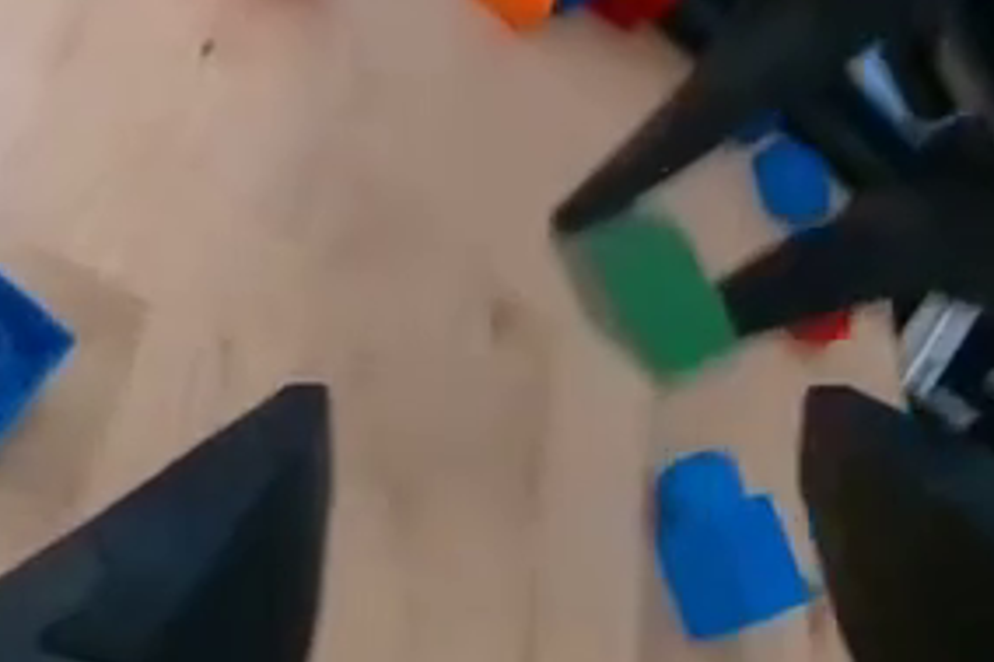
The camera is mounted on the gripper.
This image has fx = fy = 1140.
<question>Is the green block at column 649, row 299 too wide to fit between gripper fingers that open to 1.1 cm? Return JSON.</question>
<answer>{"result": true}</answer>
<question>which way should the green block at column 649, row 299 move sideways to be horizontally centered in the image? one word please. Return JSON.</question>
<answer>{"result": "left"}</answer>
